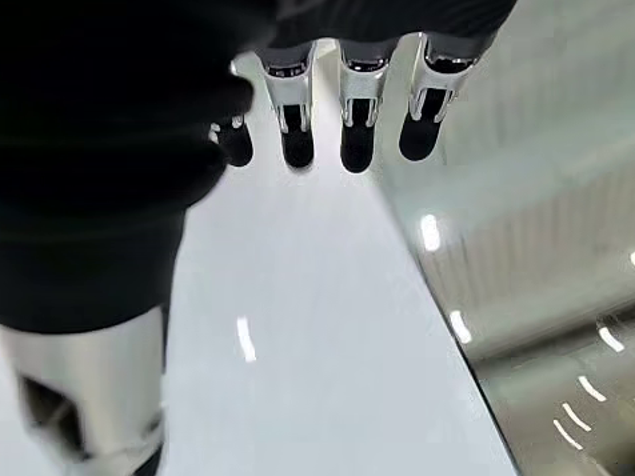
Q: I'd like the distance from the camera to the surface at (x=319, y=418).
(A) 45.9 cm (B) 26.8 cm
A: (A) 45.9 cm
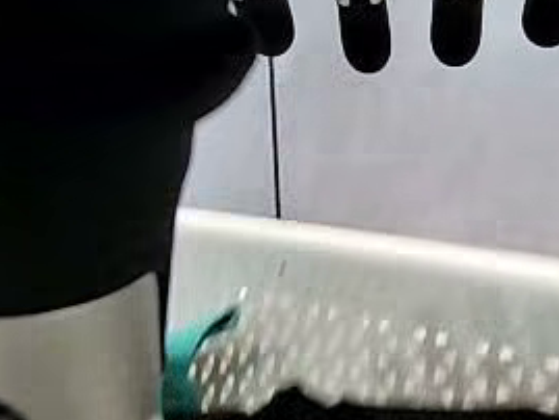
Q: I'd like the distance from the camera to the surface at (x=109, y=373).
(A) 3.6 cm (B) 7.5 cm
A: (B) 7.5 cm
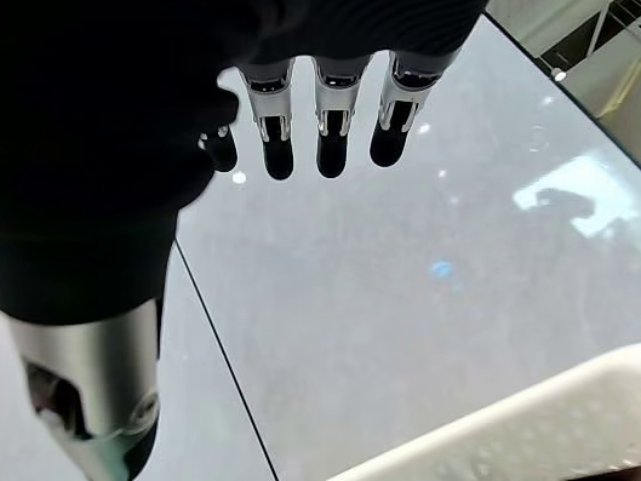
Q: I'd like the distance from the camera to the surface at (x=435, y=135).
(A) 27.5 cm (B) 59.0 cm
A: (B) 59.0 cm
